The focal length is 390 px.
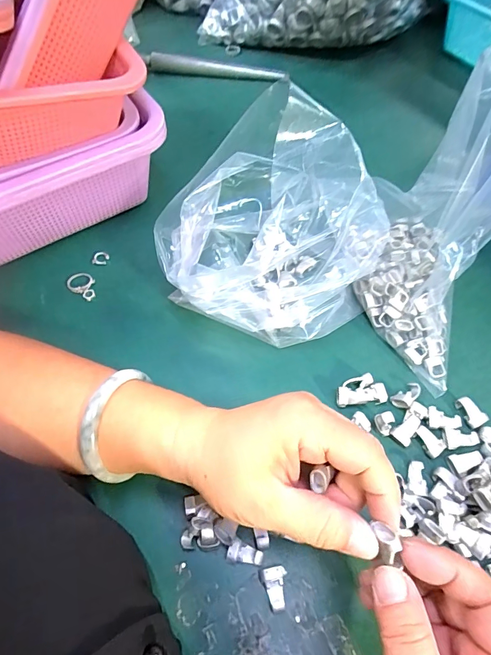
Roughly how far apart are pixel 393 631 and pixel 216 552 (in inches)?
4.65

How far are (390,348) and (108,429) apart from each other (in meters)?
0.226

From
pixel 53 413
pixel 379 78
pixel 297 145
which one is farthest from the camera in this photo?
pixel 379 78

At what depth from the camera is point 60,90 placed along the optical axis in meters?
0.267

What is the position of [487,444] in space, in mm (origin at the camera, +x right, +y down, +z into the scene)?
(171, 83, 278)

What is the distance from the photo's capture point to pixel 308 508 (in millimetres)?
182

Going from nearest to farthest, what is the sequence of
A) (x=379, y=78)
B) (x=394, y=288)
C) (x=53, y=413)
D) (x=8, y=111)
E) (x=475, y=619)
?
(x=475, y=619) < (x=53, y=413) < (x=8, y=111) < (x=394, y=288) < (x=379, y=78)

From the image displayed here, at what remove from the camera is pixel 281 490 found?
0.610 ft

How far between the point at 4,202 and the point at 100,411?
181mm

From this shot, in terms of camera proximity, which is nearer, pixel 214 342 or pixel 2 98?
pixel 2 98

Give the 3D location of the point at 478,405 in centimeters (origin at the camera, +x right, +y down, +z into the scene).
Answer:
(17.7, 5.9, 29.9)

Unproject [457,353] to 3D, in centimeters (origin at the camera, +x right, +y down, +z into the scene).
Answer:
(17.1, 2.1, 31.8)

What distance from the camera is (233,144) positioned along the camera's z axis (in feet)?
1.017

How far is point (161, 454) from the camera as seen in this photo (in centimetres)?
21.3

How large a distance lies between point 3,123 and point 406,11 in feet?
1.853

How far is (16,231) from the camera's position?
1.089ft

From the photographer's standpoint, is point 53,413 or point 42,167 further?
point 42,167

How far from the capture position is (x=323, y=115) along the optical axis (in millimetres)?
304

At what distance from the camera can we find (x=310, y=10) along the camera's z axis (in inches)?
20.48

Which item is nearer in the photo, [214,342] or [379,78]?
[214,342]

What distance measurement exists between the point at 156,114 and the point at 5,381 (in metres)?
0.246

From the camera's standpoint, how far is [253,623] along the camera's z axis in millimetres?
230
